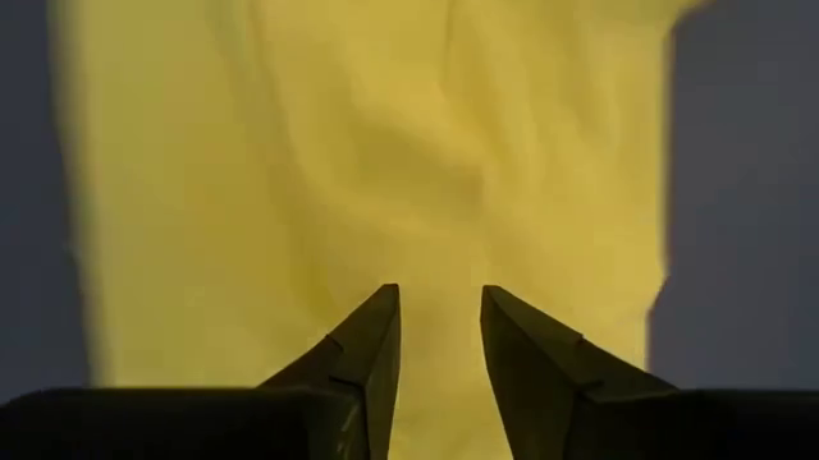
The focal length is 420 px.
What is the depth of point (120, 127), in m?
0.112
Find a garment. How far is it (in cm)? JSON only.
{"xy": [330, 147], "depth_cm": 13.1}
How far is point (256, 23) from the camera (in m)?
0.118
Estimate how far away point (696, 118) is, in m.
0.184
